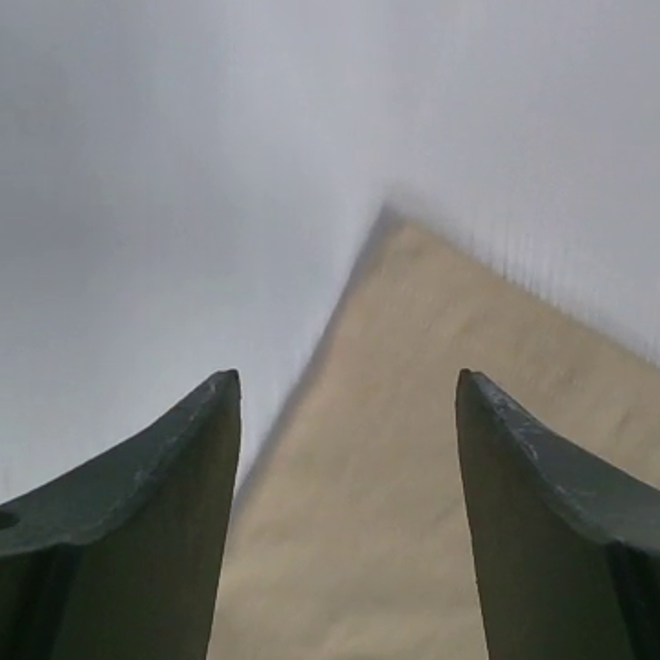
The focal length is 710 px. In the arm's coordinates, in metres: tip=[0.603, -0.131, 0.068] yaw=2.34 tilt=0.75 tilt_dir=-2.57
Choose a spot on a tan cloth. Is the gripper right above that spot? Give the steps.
Tan cloth: at (347, 609)
Where the gripper would land: (318, 336)
Gap right in the image: about 0.008 m
Gap up in the image: about -0.084 m
Image right, in the arm's axes = (cos(yaw), sin(yaw)) = (cos(2.34), sin(2.34)) = (-0.696, 0.718)
Image up, in the arm's axes = (-sin(yaw), cos(yaw)) = (-0.718, -0.696)
Move = gap right * image right + gap up * image up = 0.008 * (-0.696, 0.718) + (-0.084) * (-0.718, -0.696) = (0.055, 0.064) m
New position = tip + move = (0.603, -0.131) + (0.055, 0.064) = (0.658, -0.067) m
Length of the move = sqrt(0.055^2 + 0.064^2) = 0.084 m
Lined up (within 0.02 m)? 0.084 >= 0.02, so no
